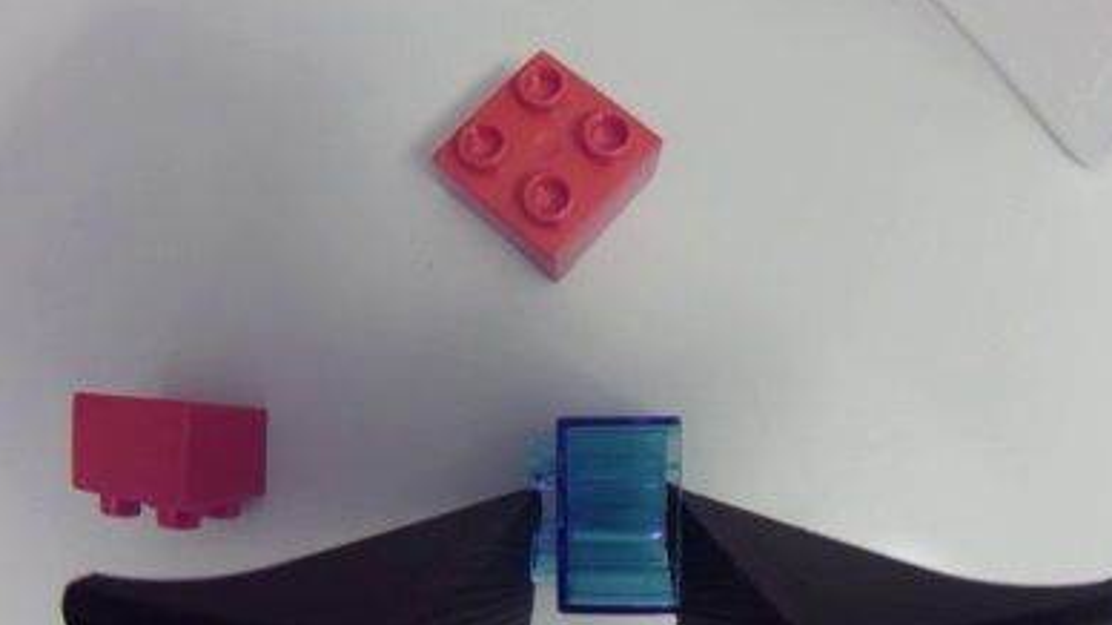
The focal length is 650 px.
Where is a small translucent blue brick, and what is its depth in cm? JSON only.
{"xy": [617, 474], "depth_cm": 10.5}
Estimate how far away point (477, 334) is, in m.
0.131
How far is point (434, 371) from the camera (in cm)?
12.9
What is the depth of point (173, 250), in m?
0.130
